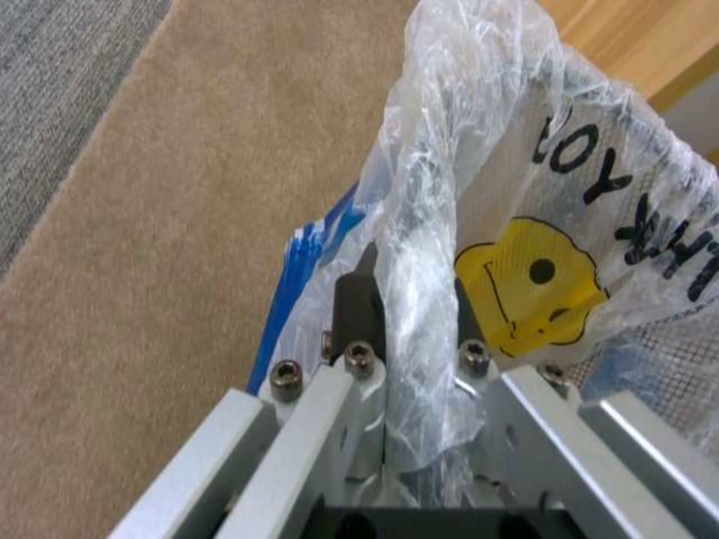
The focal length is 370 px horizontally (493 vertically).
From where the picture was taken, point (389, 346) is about 10.5 cm away.
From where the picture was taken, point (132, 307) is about 40.9 cm away.
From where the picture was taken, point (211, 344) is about 43.7 cm away.
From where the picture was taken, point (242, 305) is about 46.7 cm away.
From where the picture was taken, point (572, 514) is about 6.7 cm away.
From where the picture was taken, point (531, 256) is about 21.1 cm away.
